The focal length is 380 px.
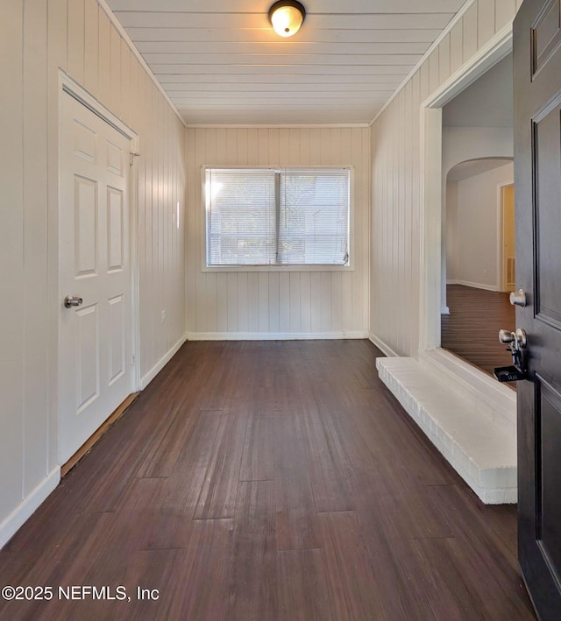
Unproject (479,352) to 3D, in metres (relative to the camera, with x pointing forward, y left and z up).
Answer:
(3.29, -1.73, -0.37)

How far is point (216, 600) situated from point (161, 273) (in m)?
3.03

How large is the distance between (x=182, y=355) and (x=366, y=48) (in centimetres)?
338

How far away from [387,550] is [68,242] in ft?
6.71

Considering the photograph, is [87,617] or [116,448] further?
[116,448]

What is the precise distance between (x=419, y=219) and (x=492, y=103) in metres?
2.21

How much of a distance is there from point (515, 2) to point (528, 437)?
2.15 meters

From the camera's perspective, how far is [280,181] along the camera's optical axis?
4.84 meters

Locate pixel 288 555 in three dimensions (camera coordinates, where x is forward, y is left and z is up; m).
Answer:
(1.39, -0.03, -0.90)

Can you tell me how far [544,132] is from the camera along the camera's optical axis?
1038 mm

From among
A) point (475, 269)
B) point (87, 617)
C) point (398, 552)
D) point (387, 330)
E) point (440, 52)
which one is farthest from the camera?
point (475, 269)

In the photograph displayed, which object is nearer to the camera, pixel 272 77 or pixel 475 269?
pixel 272 77

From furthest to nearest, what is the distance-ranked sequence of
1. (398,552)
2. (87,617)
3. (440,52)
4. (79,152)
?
(440,52)
(79,152)
(398,552)
(87,617)

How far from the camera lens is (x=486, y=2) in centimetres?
220

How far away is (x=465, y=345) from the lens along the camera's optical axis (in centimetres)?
361

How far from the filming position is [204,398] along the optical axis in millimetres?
2992

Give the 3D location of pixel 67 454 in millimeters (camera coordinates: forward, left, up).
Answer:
(2012, 1130, -764)

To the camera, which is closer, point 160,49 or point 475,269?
point 160,49

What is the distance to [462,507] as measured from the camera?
1.66m

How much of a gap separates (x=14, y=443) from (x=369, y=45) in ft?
11.3

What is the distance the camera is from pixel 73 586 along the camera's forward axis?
1.26m

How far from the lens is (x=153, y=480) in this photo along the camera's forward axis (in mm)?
1875

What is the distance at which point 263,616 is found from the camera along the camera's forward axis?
116cm
